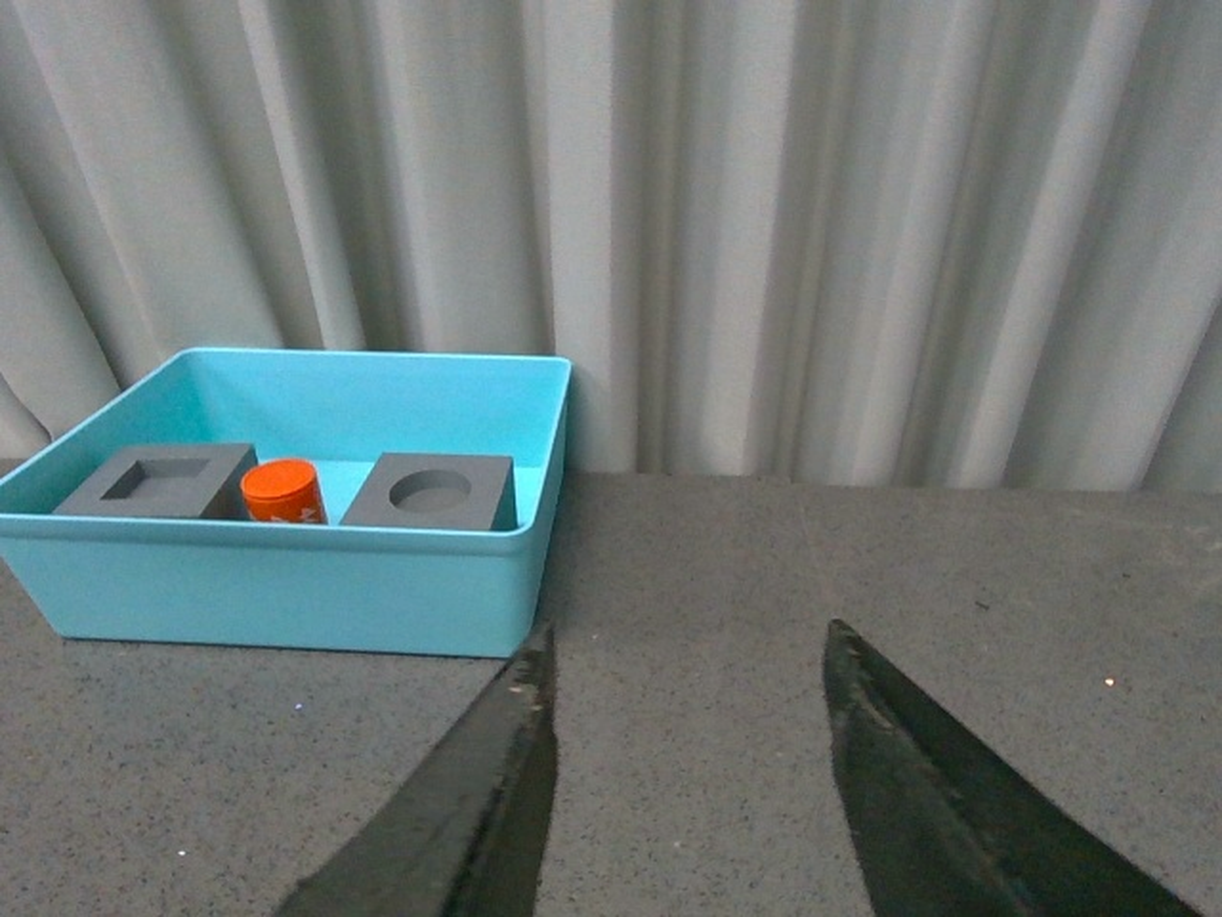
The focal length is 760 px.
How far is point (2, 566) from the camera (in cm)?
52.6
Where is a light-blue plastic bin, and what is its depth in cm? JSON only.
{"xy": [180, 581], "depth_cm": 43.0}
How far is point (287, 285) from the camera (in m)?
0.601
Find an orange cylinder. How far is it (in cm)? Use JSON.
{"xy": [281, 491], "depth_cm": 46.6}
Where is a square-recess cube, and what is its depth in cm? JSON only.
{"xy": [146, 482], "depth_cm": 50.0}
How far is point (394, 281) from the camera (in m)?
0.613
